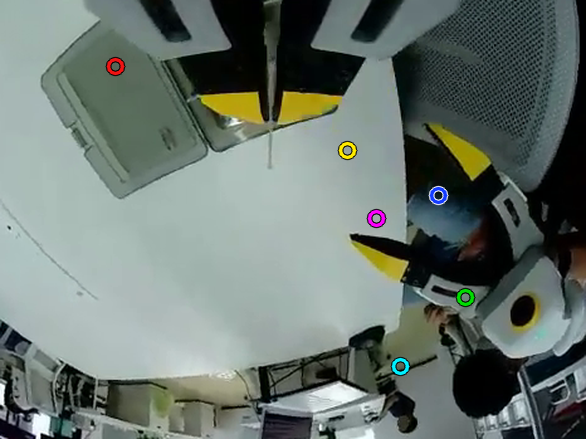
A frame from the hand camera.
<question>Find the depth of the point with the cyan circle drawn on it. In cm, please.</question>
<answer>Maybe 371.9 cm.</answer>
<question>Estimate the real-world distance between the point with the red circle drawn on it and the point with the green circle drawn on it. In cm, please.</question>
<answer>Around 34.8 cm, point to point.</answer>
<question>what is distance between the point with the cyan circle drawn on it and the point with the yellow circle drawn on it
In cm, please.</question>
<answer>461.0 cm</answer>
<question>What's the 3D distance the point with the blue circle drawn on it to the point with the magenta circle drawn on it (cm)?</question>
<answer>43.5 cm or so.</answer>
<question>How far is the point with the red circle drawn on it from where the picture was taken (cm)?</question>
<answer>16.3 cm, roughly.</answer>
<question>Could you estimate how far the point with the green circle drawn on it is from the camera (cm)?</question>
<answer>The point with the green circle drawn on it sits about 17.1 cm away.</answer>
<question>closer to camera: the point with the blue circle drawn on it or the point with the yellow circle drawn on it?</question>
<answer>The point with the yellow circle drawn on it is nearer the lens.</answer>
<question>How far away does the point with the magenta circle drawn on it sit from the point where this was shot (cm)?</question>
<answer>36.3 cm, roughly.</answer>
